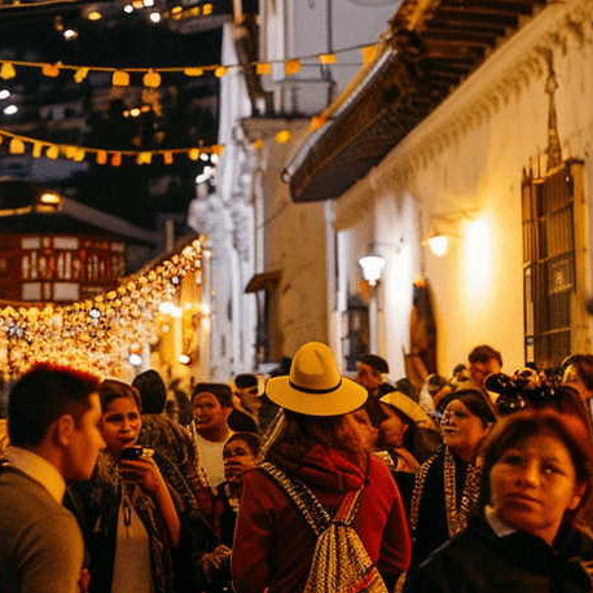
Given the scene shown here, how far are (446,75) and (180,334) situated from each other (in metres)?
45.2

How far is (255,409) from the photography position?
13.9 metres

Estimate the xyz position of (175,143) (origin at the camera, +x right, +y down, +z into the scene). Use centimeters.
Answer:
(-563, -714, 7799)

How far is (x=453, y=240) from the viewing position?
2088 cm

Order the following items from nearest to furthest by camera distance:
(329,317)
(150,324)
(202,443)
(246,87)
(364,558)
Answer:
(364,558)
(202,443)
(329,317)
(246,87)
(150,324)

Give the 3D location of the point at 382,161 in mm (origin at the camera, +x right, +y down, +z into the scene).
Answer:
(1432, -2252, 27981)

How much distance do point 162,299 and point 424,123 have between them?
28238 millimetres

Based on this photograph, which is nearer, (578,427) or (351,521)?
(578,427)

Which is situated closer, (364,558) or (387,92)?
(364,558)

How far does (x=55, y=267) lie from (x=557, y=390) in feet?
246

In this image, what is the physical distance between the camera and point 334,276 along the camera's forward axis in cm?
3528

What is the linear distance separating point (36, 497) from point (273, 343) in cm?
3696

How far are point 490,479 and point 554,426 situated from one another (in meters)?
0.23

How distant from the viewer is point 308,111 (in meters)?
42.8

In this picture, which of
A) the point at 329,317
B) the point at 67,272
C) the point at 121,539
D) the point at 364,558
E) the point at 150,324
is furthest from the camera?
the point at 67,272

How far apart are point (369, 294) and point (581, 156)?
14.1 m

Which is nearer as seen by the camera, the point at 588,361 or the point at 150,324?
the point at 588,361

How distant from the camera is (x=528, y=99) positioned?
17.1m

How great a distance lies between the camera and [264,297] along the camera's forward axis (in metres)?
43.0

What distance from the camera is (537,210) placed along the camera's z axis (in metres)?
16.4

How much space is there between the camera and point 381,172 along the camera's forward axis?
28.0 metres

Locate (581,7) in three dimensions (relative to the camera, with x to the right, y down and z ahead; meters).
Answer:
(2.48, -2.51, 14.59)

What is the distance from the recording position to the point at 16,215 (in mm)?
78290
